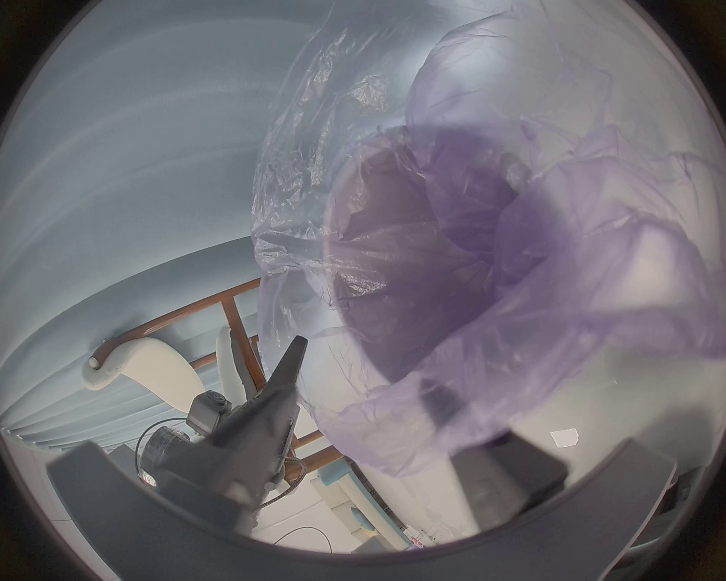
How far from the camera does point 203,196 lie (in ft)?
0.709

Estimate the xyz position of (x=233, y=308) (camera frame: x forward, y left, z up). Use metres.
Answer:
(0.393, 0.289, -0.038)

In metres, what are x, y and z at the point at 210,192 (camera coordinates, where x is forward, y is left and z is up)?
(0.219, 0.218, 0.142)

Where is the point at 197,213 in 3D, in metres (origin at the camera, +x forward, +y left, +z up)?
(0.218, 0.235, 0.112)

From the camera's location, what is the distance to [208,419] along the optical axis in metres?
0.123

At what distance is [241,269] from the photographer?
381mm

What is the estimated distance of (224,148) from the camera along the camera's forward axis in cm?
20.8

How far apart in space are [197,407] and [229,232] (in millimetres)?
239

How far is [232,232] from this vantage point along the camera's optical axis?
0.259 metres

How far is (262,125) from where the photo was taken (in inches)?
8.77

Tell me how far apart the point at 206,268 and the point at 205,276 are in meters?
0.017

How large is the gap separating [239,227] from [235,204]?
36 mm

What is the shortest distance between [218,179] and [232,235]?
0.087 metres

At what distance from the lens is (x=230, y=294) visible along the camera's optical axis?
38.1 cm

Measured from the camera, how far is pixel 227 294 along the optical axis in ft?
1.235

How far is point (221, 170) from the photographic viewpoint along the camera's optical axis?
0.218 metres

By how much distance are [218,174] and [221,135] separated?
0.200 ft
